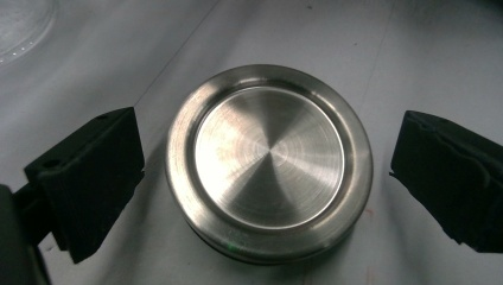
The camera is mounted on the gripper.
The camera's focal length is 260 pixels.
Would a 3 centimeters slot accommodate the round brushed-steel lid widthwise?
No
